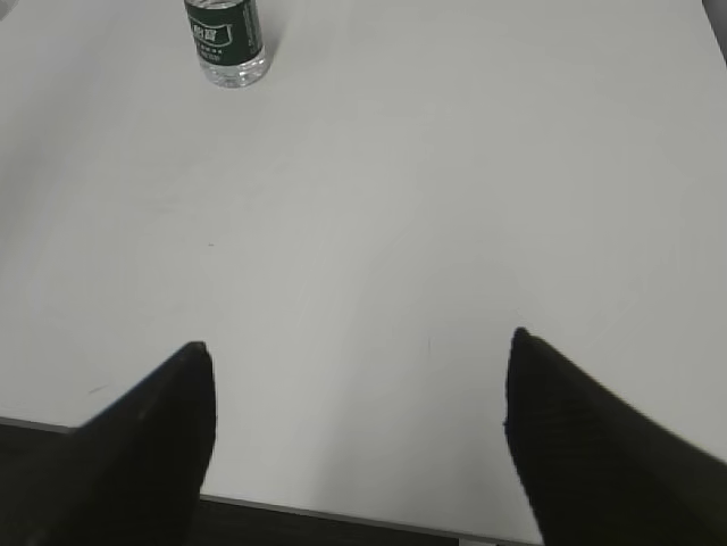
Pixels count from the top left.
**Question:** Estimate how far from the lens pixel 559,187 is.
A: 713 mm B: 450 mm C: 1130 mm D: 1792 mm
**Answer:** B: 450 mm

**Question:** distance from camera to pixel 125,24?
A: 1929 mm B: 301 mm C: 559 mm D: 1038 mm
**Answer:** C: 559 mm

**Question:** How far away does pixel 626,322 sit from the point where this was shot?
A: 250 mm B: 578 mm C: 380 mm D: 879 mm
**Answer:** C: 380 mm

